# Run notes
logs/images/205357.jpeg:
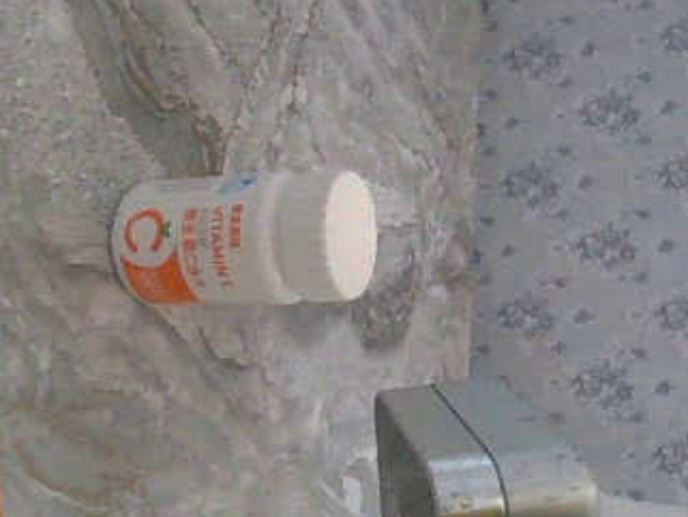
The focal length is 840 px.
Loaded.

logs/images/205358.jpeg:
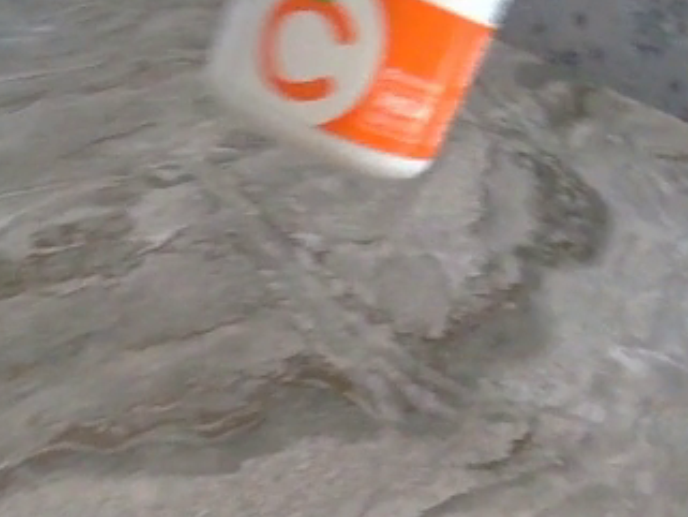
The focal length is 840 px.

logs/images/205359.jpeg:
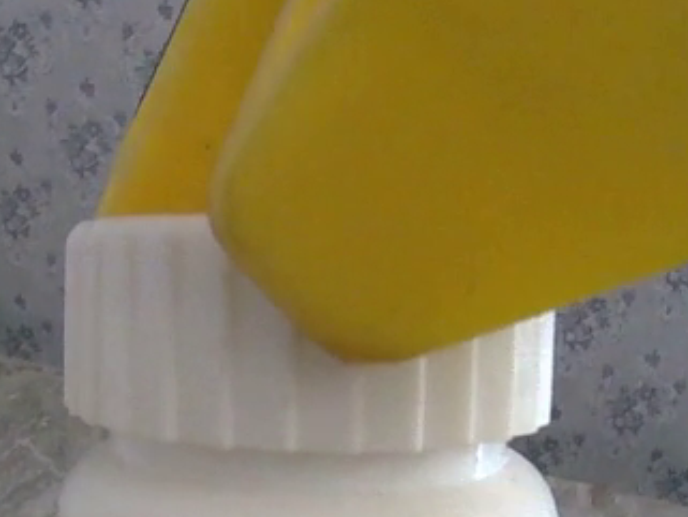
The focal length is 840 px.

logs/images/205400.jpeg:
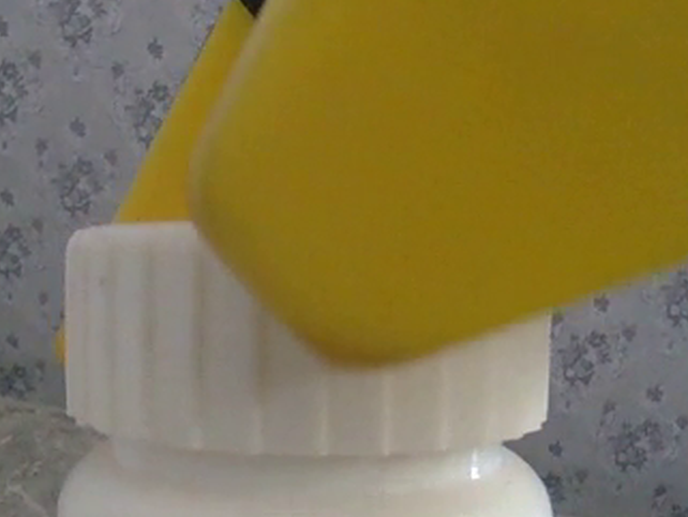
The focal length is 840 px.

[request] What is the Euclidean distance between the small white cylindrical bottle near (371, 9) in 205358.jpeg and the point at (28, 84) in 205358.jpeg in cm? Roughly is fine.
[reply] 39
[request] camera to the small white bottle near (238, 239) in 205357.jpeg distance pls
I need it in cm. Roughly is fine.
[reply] 26
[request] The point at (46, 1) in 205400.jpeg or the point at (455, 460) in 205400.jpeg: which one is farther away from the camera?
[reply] point at (46, 1) in 205400.jpeg
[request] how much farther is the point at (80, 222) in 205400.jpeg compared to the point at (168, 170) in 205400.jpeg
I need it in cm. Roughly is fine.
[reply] 54
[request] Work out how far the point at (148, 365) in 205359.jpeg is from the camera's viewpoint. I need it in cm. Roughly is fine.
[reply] 6
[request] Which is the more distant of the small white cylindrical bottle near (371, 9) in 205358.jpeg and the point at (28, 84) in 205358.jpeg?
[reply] point at (28, 84) in 205358.jpeg
